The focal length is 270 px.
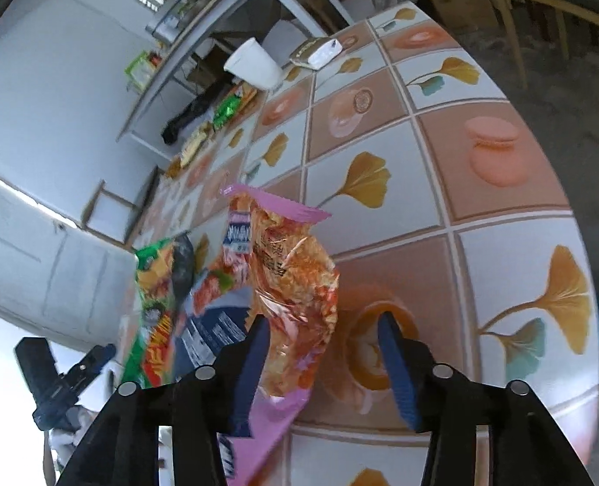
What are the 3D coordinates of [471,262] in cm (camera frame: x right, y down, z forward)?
(8.0, 0.9, 10.8)

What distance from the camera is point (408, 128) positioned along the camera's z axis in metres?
0.17

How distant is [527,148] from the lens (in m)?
0.11

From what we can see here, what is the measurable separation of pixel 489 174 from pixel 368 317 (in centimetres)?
10.5

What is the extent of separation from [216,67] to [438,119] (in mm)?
2024

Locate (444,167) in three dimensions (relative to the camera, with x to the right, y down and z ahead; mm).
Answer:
(85, -46, 138)

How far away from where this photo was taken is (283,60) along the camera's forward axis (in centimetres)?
120.6

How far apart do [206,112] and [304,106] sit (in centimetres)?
119.2

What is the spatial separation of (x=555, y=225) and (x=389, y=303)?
0.320ft

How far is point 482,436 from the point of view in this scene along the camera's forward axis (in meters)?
0.07

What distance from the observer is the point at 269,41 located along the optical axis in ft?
3.74

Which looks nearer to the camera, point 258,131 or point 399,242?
point 399,242

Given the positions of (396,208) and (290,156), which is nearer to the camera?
(396,208)

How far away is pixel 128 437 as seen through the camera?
0.05 m

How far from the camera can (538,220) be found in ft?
0.31

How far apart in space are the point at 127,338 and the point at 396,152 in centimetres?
50.0

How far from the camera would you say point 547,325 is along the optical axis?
0.08 metres

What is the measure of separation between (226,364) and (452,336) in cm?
9.3

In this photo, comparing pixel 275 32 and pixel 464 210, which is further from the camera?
pixel 275 32

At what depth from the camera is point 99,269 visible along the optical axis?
1.62m

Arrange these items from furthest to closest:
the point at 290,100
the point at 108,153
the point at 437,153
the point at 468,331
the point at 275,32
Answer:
1. the point at 108,153
2. the point at 275,32
3. the point at 290,100
4. the point at 437,153
5. the point at 468,331

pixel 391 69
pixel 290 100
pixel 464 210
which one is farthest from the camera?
pixel 290 100

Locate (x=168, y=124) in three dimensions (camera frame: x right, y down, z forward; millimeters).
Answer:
(-796, -710, 1363)
